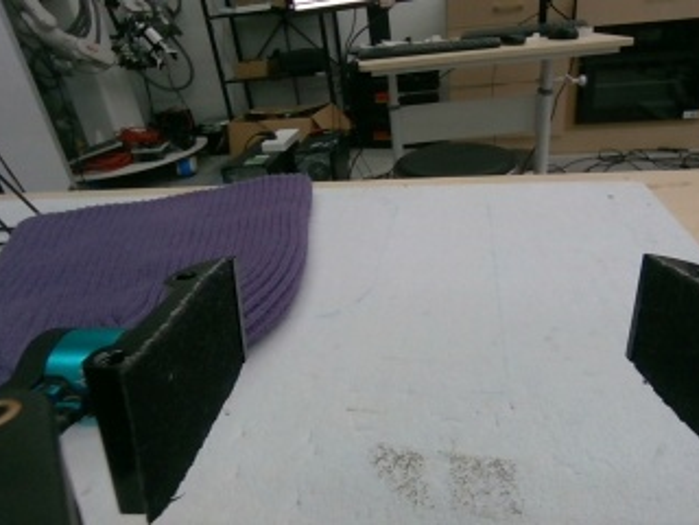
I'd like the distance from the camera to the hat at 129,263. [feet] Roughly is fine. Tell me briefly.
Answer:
The depth is 1 ft.
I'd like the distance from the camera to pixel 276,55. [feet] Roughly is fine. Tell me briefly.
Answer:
The depth is 10 ft.
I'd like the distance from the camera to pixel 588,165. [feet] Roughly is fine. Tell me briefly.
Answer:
The depth is 7 ft.
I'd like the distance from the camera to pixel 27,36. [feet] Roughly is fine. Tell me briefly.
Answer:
The depth is 8 ft.
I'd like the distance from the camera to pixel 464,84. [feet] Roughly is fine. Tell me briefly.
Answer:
The depth is 8 ft.
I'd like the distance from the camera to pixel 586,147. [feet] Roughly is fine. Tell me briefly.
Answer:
The depth is 8 ft.
